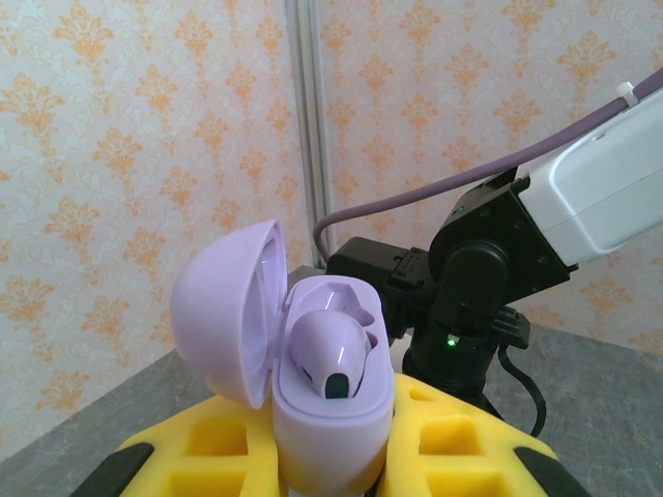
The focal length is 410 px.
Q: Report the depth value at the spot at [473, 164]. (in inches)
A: I'd estimate 23.8 in.
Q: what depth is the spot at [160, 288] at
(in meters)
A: Estimated at 0.556 m.
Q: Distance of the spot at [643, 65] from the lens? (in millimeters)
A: It's about 454 mm away.
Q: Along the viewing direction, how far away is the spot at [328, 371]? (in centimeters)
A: The depth is 5.9 cm.
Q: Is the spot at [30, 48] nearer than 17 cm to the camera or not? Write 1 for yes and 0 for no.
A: 0
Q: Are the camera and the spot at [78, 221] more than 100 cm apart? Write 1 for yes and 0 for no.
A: 0
